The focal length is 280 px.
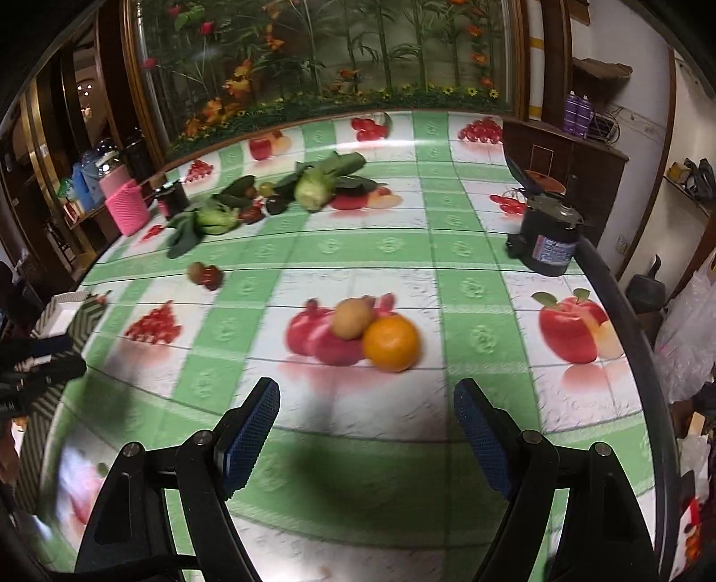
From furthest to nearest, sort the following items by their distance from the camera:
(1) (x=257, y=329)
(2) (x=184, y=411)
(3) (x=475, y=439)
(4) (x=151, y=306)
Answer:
(4) (x=151, y=306) > (1) (x=257, y=329) > (2) (x=184, y=411) > (3) (x=475, y=439)

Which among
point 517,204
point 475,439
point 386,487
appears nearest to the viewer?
point 475,439

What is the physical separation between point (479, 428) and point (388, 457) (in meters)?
0.07

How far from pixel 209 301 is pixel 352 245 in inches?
5.81

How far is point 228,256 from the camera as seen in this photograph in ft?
0.90

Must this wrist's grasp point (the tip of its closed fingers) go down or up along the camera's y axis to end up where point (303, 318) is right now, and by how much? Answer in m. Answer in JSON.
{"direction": "up", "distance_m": 0.028}

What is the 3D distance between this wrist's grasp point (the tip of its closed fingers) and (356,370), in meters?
0.04

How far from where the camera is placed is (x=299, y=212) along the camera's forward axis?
0.32 meters

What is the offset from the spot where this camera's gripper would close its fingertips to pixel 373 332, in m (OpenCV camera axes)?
(0.003, -0.023, 0.028)

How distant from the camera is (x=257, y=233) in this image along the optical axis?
29.7cm

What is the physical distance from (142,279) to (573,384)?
1.531ft

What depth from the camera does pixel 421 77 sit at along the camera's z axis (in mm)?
866

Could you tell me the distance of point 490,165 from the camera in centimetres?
37.7

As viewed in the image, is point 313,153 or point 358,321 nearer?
point 358,321

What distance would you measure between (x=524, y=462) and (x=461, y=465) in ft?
0.24

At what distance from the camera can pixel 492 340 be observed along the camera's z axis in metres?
0.17

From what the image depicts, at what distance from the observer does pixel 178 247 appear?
0.980ft

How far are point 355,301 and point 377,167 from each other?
0.31 meters

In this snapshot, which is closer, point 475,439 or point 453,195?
point 475,439

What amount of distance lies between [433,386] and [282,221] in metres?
0.26

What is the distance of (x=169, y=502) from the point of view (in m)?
0.11

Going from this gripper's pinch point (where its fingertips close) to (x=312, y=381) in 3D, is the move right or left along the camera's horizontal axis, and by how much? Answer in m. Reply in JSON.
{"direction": "left", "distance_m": 0.035}

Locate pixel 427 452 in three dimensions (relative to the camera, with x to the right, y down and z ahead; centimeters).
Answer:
(3.3, 7.7, 13.1)

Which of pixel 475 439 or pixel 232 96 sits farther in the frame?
pixel 232 96

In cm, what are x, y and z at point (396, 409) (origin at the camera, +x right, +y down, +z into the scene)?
(1.8, 5.8, 15.0)

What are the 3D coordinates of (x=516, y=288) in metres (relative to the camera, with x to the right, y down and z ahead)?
(0.124, -0.016, 0.202)

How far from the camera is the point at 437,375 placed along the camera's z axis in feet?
0.53
